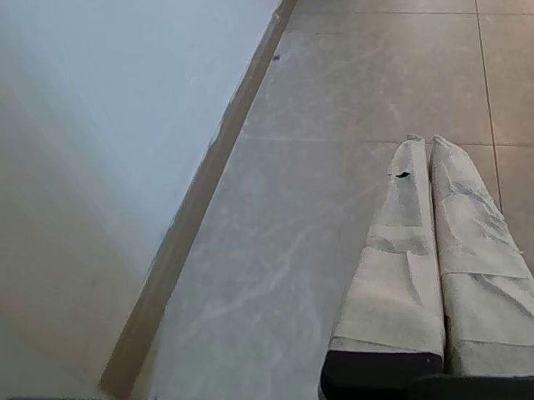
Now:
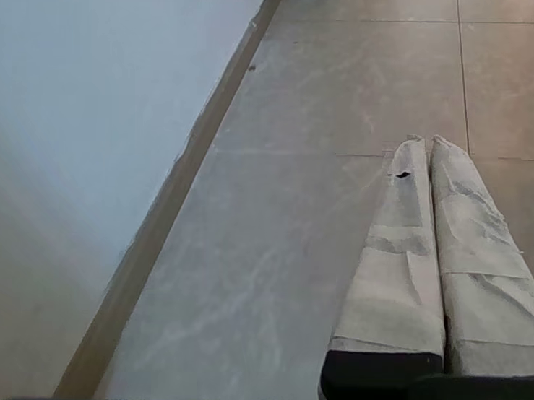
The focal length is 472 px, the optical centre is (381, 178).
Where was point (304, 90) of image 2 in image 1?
[328, 80]
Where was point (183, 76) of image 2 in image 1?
[216, 63]
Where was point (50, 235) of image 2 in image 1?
[105, 211]
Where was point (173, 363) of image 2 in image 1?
[216, 337]
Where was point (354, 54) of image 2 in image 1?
[375, 45]
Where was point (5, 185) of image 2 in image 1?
[68, 160]
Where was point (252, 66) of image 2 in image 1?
[276, 55]
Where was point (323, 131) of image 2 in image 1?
[349, 118]
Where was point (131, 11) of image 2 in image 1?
out of view
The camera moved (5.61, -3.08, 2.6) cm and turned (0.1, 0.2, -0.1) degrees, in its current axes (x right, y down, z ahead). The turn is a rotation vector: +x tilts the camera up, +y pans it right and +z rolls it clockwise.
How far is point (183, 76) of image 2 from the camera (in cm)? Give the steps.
Same point in image 1: (216, 63)
Lens distortion: small
Corrected for the turn = (216, 63) rotated by (-0.1, -0.2, 0.1) degrees = (214, 63)
Parallax in x = 214 - 183 = 31 px
Pixels from centre = 214 - 381 = -167 px
Depth = (focal length · move right - pixels from centre · move ahead) / parallax = (472 · 5.61 - (-167) · 2.6) / 31 = (2647.92 - (-434.2)) / 31 = 3082.12 / 31 = 99.4 cm
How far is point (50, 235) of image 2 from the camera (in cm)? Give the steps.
Same point in image 1: (105, 211)
Lens distortion: small
Corrected for the turn = (105, 211) rotated by (-0.1, -0.2, 0.1) degrees = (103, 211)
Parallax in x = 103 - 50 = 53 px
Pixels from centre = 103 - 381 = -278 px
Depth = (focal length · move right - pixels from centre · move ahead) / parallax = (472 · 5.61 - (-278) · 2.6) / 53 = (2647.92 - (-722.8)) / 53 = 3370.72 / 53 = 63.6 cm
